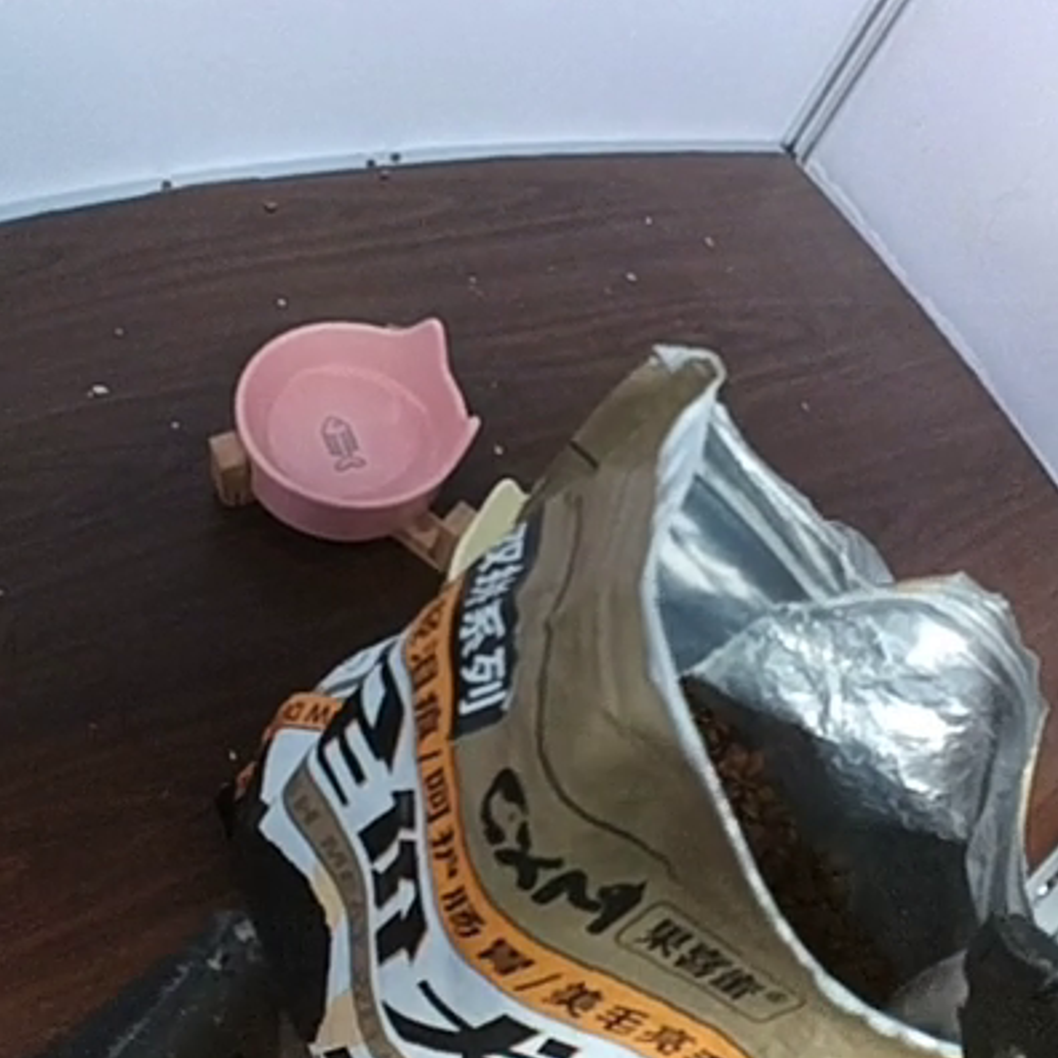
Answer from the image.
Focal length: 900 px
Q: Identify whichever of the pink bowl at (354,418) and the bag at (514,909) lies farther from the camera. Format: JSON
A: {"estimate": "pink bowl"}
Q: need width of the pink bowl at (354,418)
(Unit: cm) Round it. Format: JSON
A: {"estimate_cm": 12}
